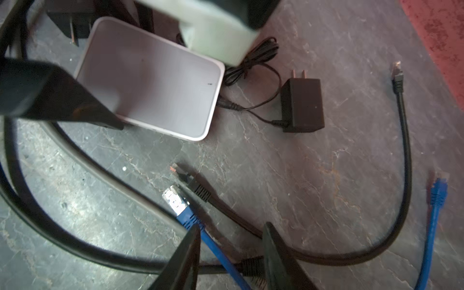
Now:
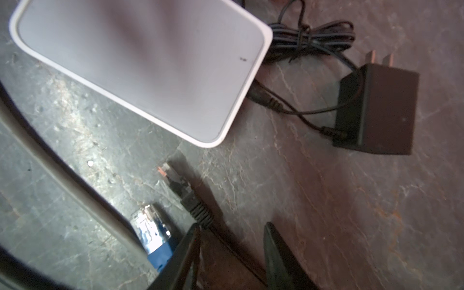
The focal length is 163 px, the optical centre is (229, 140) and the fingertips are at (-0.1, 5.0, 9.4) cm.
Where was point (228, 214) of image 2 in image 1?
[221, 188]
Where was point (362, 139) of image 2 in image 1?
[295, 122]
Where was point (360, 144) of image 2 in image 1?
[294, 126]
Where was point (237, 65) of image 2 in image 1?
[206, 88]
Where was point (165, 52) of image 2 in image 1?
[161, 87]
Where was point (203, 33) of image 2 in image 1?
[185, 74]
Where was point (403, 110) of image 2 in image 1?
[314, 102]
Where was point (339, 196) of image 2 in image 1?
[293, 164]
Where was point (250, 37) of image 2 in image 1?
[211, 69]
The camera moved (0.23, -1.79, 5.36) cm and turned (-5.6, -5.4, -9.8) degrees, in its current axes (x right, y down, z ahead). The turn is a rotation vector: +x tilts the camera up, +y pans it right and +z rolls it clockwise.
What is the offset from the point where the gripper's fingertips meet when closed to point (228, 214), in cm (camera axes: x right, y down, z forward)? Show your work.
Match in image 1: (221, 188)
Lens distortion: small
Without the rotation = (221, 188) rotated by (5.6, 5.4, 9.8) degrees = (230, 170)
Disparity in y = 170 - 214 = -44 px
Pixels from centre = 170 - 140 = 30 px
Depth = (focal length * move down - pixels from centre * move ahead) / disparity = (163 * (-1.79) - 30 * 5.36) / (-44) = (-291.77 - 160.8) / (-44) = -452.57 / (-44) = 10.3 cm
Right of the camera: about -0.1 cm
Down from the camera: about 4.4 cm
Offset = (right, down, depth) - fingertips = (-0.1, 4.4, 10.3) - (-0.1, 5.0, 9.4) = (0.0, -0.6, 0.9) cm
Would the fingertips close on that exact spot? maybe
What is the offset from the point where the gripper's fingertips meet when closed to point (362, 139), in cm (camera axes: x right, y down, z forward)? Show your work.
Match in image 1: (295, 122)
Lens distortion: small
Without the rotation = (295, 122) rotated by (5.6, 5.4, 9.8) degrees = (318, 118)
Disparity in x = 318 - 362 = -44 px
Pixels from centre = 318 - 229 = 89 px
Depth = (focal length * move right - pixels from centre * move ahead) / disparity = (163 * 0.23 - 89 * 5.36) / (-44) = (37.49 - 477.04) / (-44) = -439.55 / (-44) = 10.0 cm
Right of the camera = (x - centre x) * depth / focal length = (362 - 229) * 10.0 / 163 = 8.2 cm
Down from the camera = (y - centre y) * depth / focal length = (139 - 140) * 10.0 / 163 = -0.1 cm
Offset = (right, down, depth) - fingertips = (8.2, -0.1, 10.0) - (-0.1, 5.0, 9.4) = (8.3, -5.1, 0.6) cm
Would the fingertips close on that exact spot? no
